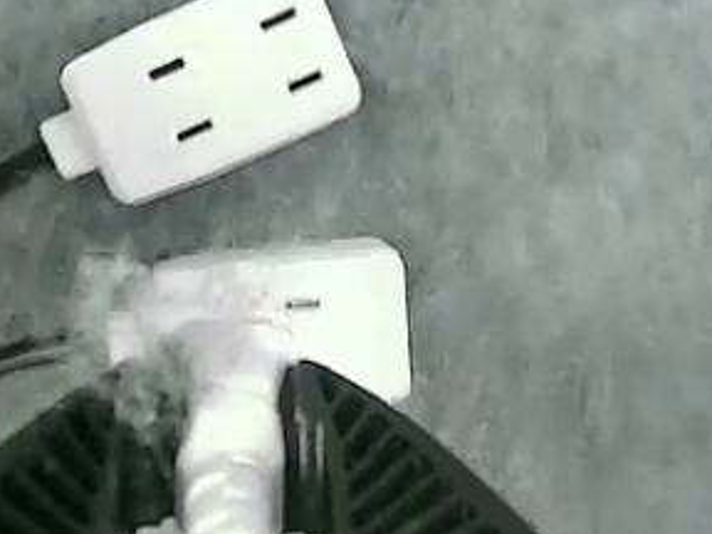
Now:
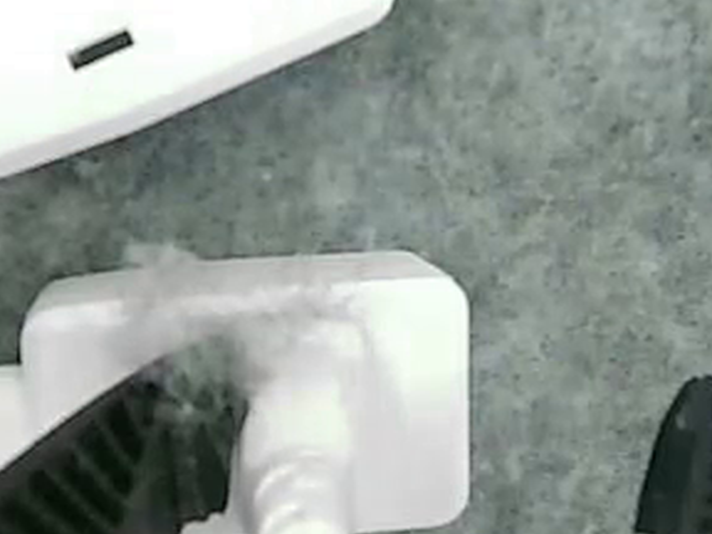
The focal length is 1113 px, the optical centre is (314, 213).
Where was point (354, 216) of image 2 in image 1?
[339, 224]
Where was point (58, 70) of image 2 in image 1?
[170, 142]
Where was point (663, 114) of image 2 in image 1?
[531, 161]
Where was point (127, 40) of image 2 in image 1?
[209, 126]
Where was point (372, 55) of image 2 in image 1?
[350, 127]
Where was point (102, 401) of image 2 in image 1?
on the gripper
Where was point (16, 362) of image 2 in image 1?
[131, 312]
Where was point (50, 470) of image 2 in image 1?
on the gripper
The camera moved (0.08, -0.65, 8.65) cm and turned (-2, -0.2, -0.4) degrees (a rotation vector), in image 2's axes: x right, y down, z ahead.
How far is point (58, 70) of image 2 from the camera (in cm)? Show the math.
In image 1: (170, 142)
Lens distortion: small
Without the rotation = (170, 142) rotated by (2, 0.2, 0.4) degrees = (174, 102)
Shift in x = 174 − 58 = 116 px
Pixels from centre = 174 − 314 = -140 px
Depth = (focal length × move right − pixels from centre × move ahead) ÷ shift = (1113 × 0.08 − (-140) × 8.65) ÷ 116 = (89.04 − (-1211)) ÷ 116 = 1300.04 ÷ 116 = 11.2 cm
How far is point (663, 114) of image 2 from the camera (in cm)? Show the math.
In image 1: (531, 161)
Lens distortion: small
Without the rotation = (531, 161) rotated by (2, 0.2, 0.4) degrees = (536, 123)
Shift in x = 536 − 663 = -127 px
Pixels from centre = 536 − 314 = 222 px
Depth = (focal length × move right − pixels from centre × move ahead) ÷ shift = (1113 × 0.08 − 222 × 8.65) ÷ (-127) = (89.04 − 1920.3) ÷ (-127) = -1831.26 ÷ (-127) = 14.4 cm
